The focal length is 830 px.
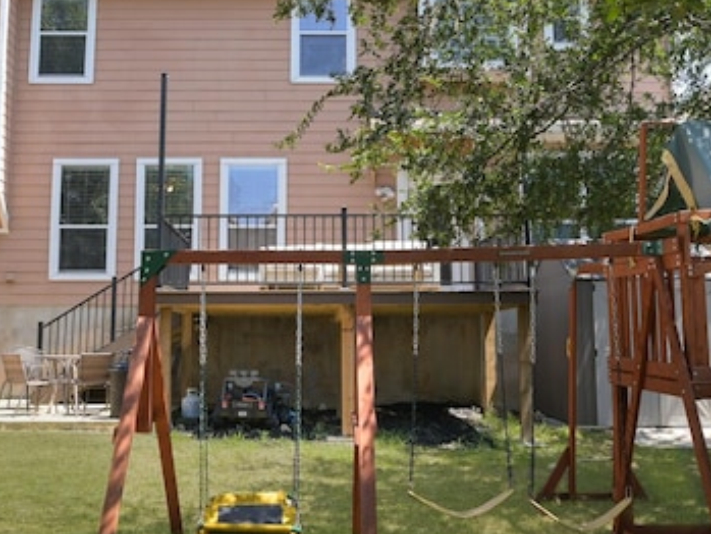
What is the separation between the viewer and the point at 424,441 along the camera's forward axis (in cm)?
959

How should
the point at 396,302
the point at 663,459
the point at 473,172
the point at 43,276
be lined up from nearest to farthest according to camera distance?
the point at 473,172 → the point at 663,459 → the point at 396,302 → the point at 43,276

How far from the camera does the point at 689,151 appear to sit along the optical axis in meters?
4.77

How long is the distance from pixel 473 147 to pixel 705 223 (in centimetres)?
266

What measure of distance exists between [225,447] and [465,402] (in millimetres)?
4774

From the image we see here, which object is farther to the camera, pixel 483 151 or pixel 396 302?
pixel 396 302

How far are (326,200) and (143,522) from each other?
722 centimetres

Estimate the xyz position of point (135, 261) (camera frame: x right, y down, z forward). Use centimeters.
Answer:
(-331, -8, 1225)

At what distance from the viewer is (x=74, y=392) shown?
1106 centimetres

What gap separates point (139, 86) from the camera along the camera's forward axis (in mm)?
12613

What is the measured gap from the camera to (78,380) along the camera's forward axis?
34.3ft

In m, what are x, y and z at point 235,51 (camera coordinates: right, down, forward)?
(-1.89, -3.37, 12.70)

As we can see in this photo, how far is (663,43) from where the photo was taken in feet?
26.0

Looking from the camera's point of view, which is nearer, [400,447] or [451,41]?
[451,41]

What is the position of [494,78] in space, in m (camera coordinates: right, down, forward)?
(1.45, -1.98, 8.66)

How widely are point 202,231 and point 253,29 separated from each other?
335 cm

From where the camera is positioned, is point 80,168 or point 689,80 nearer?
point 689,80

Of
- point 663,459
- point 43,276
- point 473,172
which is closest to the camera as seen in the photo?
point 473,172

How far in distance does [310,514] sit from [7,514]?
218cm

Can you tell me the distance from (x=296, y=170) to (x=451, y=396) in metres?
4.14

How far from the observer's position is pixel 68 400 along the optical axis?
11.0m

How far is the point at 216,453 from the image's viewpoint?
27.7ft

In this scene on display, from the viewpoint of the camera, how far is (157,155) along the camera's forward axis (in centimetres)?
1251
